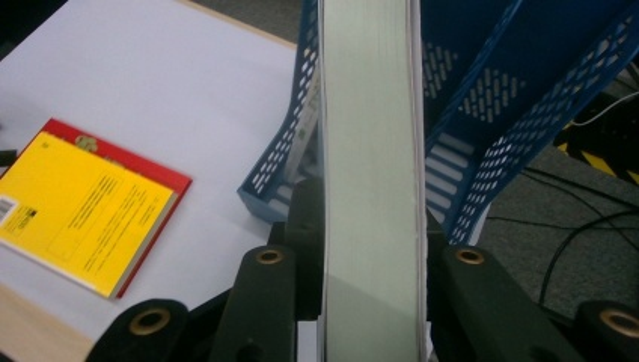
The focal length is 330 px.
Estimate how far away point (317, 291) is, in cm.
7.7
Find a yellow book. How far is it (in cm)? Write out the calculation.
Location: (85, 210)
Edges: (49, 266), (104, 158)
Size in the image = sqrt((104 - 49)**2 + (266 - 158)**2) = 121 px
Physical size ~ 14.7 cm
Depth = focal length * physical size / size in the image = 330 * 14.7 / 121 = 40.1 cm
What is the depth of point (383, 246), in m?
0.069
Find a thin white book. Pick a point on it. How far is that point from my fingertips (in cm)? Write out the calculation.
Where the fingertips would meet: at (344, 200), depth ~ 11.2 cm
Thin white book: at (374, 323), depth ~ 6.8 cm
Ahead = object depth - fingertip depth = 6.8 - 11.2 = -4.4 cm
Right of the fingertips ~ 0.3 cm
Down from the fingertips ~ 2.3 cm
Total distance = sqrt(ahead**2 + right**2 + down**2) = sqrt((-4.4)**2 + 0.3**2 + 2.3**2) = 5.0 cm
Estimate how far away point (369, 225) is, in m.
0.070
